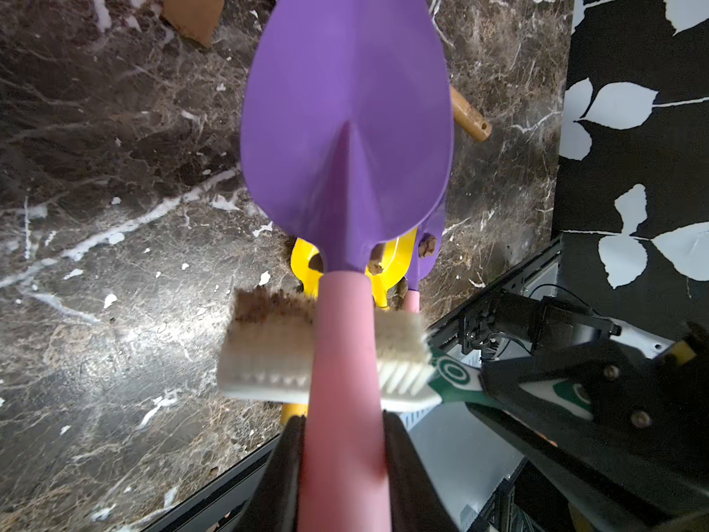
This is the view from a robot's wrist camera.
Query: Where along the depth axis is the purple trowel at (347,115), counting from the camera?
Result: 10 centimeters.
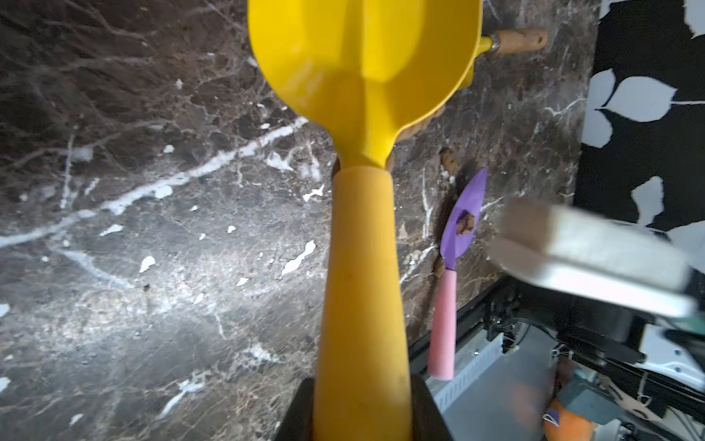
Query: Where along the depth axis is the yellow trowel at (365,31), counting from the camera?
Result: 10 centimeters.
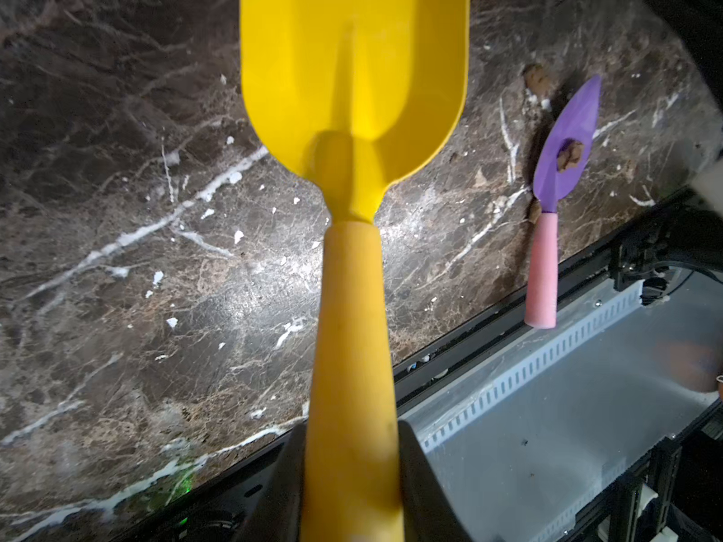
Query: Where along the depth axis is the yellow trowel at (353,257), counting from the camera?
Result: 8 centimeters.
